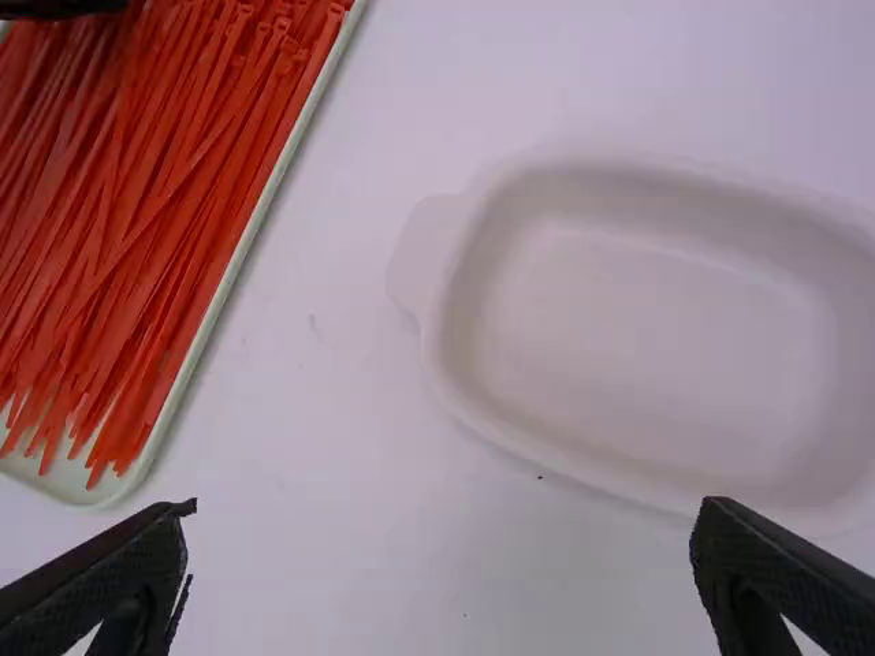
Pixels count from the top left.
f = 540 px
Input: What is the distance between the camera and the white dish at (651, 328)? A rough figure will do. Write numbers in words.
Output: two hundred fifty-seven millimetres
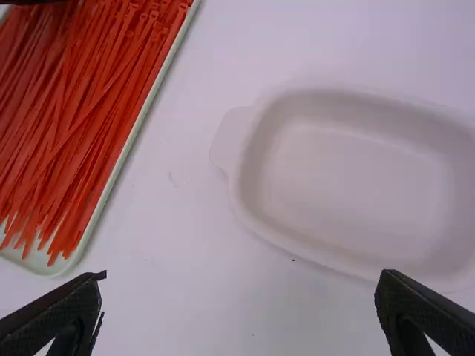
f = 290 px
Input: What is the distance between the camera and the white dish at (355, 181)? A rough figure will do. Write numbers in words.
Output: two hundred fifty-six millimetres
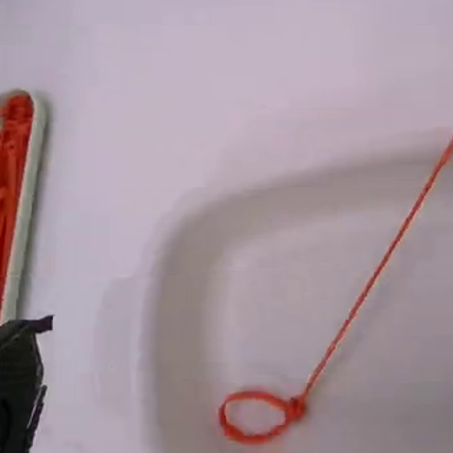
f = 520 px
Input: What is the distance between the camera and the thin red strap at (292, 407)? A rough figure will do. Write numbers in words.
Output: two hundred thirty-one millimetres
